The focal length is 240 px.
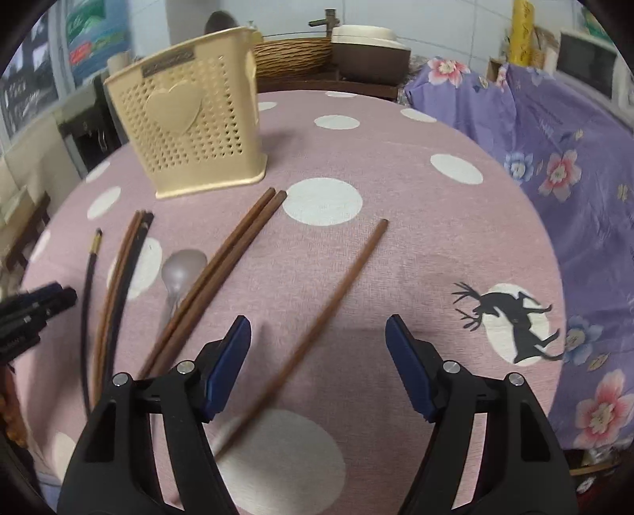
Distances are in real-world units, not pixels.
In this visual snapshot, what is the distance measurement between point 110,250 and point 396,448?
293 millimetres

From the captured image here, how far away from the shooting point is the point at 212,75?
0.462 feet

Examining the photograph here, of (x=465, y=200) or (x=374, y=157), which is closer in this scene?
(x=465, y=200)

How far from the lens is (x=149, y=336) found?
0.436ft

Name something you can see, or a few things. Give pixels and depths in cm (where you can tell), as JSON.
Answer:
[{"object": "spoon", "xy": [180, 277], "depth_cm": 16.2}, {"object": "purple floral cloth", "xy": [555, 159]}]

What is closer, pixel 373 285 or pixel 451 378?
pixel 451 378

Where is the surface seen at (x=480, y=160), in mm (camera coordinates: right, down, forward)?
(233, -137, 273)

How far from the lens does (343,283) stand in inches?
6.22

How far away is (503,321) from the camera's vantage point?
0.13 metres

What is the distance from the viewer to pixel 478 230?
18.6cm

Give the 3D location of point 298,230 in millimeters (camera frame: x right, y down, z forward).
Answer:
(-14, -20, 189)

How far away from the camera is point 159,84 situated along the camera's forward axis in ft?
0.44

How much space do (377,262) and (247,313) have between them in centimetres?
9.4

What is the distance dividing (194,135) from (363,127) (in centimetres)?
24.2

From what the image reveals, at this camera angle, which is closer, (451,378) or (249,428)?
(451,378)

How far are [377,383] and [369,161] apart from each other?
22.5 cm

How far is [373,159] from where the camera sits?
258 millimetres

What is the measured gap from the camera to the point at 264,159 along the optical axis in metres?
0.25
